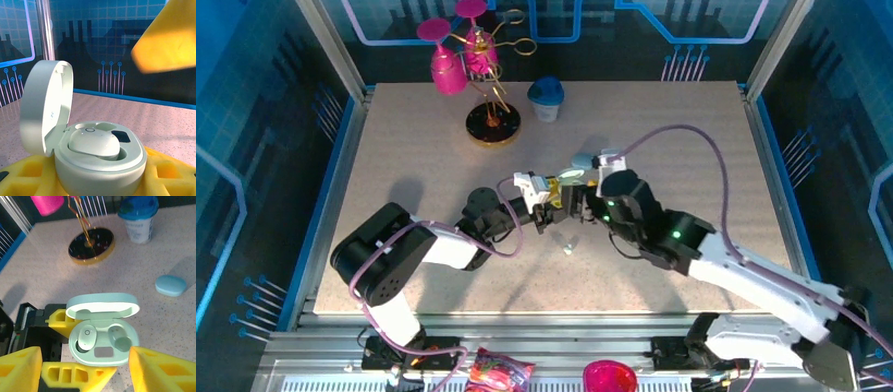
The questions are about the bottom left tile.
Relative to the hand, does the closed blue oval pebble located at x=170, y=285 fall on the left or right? right
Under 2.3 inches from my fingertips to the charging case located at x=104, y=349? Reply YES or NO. YES
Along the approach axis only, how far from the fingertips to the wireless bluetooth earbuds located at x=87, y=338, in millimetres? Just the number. 38
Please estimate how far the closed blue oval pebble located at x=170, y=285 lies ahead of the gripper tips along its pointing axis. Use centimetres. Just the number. 24.1
